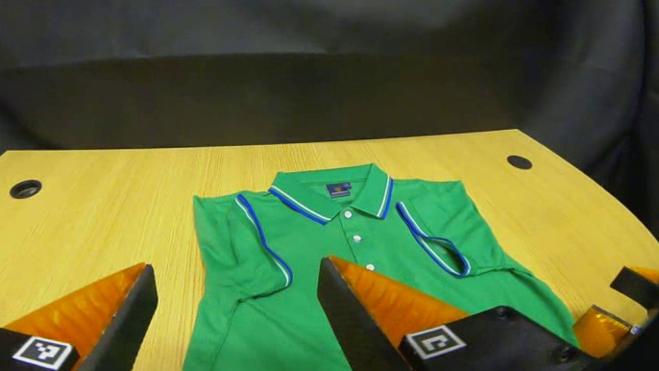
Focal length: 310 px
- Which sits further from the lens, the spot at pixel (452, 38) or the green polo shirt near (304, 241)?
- the spot at pixel (452, 38)
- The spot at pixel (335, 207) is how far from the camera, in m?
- approximately 0.387 m
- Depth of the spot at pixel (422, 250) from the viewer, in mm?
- approximately 344 mm
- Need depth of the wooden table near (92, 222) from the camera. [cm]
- approximately 30.1 cm
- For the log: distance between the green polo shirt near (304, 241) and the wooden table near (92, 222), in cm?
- approximately 26.5 cm
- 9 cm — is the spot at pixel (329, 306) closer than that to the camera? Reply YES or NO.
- NO
